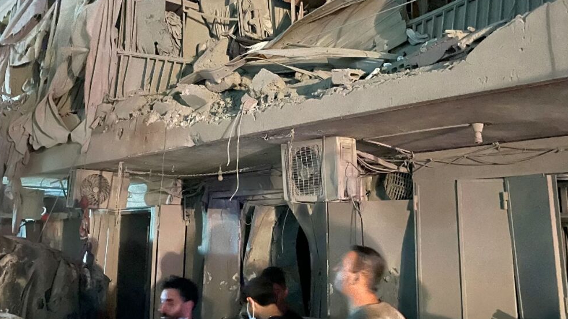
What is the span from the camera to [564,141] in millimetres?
4613

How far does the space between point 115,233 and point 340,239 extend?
4.71m

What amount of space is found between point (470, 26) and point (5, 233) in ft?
30.1

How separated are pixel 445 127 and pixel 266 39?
4.09m

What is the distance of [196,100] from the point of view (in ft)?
18.5

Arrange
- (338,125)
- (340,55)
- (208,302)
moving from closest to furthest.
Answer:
(338,125)
(340,55)
(208,302)

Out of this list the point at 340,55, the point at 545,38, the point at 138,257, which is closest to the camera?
the point at 545,38

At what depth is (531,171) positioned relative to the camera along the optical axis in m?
4.80

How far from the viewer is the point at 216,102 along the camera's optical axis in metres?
5.52

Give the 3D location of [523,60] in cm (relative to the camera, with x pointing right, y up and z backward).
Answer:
(151, 62, -297)

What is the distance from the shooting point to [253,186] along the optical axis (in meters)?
7.42

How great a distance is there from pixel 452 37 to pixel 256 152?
2.69 m

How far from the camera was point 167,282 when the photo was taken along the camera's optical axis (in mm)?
4853

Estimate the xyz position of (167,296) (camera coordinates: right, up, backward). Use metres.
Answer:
(-1.15, -1.35, -4.72)

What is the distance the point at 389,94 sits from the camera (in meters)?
3.62

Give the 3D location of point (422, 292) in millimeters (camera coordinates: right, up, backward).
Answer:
(1519, -1467, -5280)

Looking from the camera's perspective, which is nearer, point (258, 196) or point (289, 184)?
point (289, 184)

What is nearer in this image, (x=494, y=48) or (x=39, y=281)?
(x=494, y=48)

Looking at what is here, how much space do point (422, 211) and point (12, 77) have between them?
7.79 metres

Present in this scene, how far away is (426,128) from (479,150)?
1181 mm

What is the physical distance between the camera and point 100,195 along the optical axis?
22.4 feet

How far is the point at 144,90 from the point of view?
7.01 metres

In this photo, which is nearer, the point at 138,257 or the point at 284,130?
the point at 284,130
